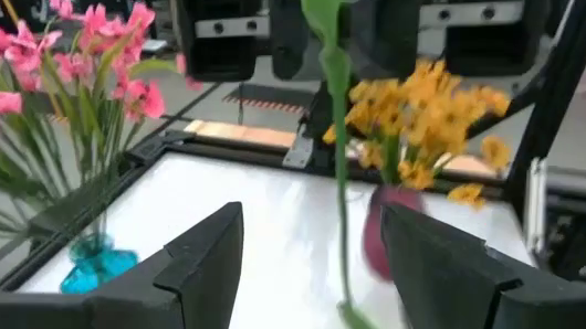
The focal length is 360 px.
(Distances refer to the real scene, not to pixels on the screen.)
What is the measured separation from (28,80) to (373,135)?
0.37 metres

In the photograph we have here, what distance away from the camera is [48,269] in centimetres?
52.9

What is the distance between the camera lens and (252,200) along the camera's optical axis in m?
0.69

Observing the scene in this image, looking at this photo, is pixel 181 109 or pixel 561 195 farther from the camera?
pixel 181 109

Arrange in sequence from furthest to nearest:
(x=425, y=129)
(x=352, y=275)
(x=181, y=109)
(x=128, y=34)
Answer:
(x=181, y=109) → (x=352, y=275) → (x=425, y=129) → (x=128, y=34)

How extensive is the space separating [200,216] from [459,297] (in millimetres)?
610

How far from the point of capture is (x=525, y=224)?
2.040 ft

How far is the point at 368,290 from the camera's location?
1.697 feet

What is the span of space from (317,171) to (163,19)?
175.32 inches

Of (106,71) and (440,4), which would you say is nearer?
(440,4)

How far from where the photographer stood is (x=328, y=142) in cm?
73.7

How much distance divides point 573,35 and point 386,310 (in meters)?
0.47

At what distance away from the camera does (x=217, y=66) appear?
0.722ft

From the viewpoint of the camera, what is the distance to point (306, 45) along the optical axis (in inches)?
6.96

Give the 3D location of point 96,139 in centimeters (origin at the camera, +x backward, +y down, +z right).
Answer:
(-33.2, -2.4, -18.7)

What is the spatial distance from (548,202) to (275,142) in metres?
0.56

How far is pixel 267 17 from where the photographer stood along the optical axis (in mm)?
194

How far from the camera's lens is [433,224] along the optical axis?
8.8cm

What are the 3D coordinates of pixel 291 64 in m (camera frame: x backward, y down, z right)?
(-0.185, -0.052, -0.001)

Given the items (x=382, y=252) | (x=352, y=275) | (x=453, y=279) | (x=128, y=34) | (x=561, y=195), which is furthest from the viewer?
(x=561, y=195)

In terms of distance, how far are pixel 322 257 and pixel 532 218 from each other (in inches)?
14.23

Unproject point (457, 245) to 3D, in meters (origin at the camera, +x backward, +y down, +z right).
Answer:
(-0.077, 0.017, 0.034)
